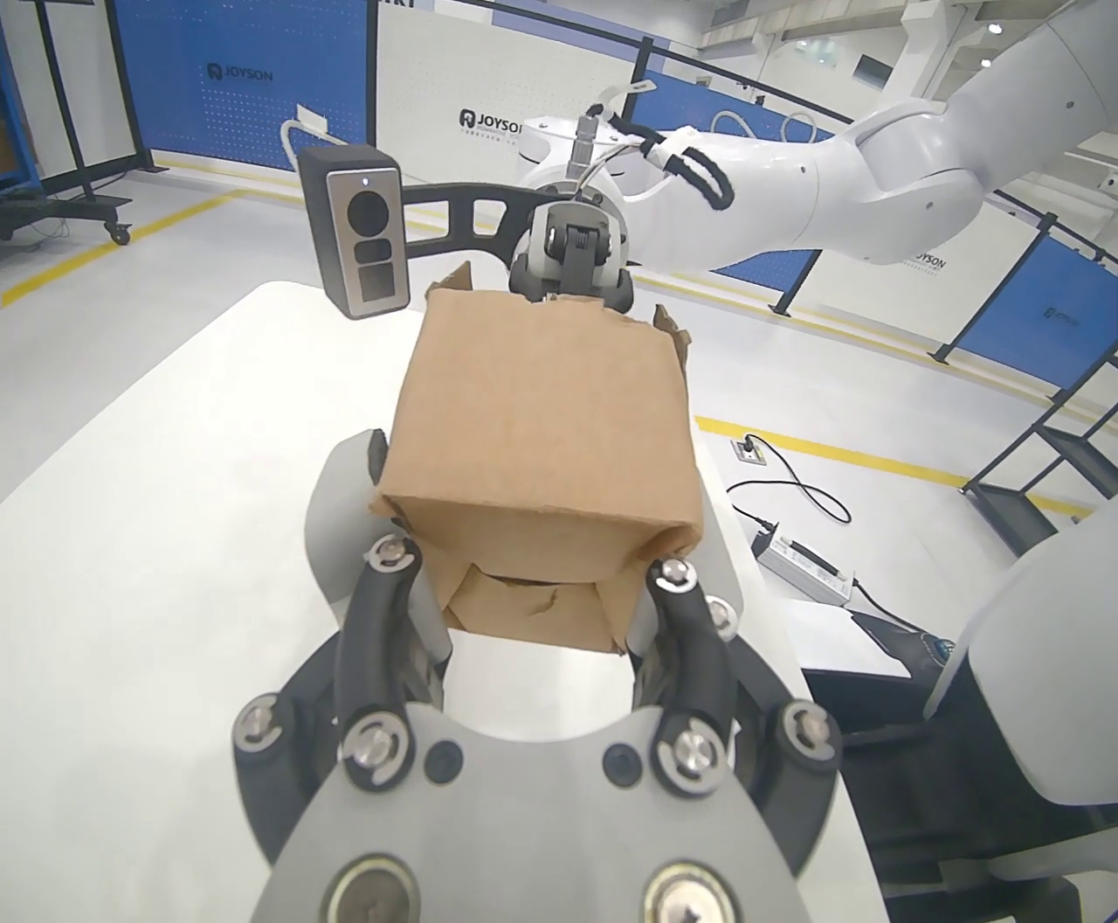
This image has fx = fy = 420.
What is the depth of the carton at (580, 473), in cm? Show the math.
True size ≈ 7.2 cm
Edge pixels: (390, 443), (700, 492)
Size in pixels = √((700 − 390)² + (492 − 443)²) = 314 px
Depth = focal length × true size / size in pixels = 420 × 7.2 / 314 = 9.6 cm
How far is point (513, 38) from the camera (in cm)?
206.4
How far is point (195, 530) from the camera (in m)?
0.279
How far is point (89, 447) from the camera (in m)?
0.300
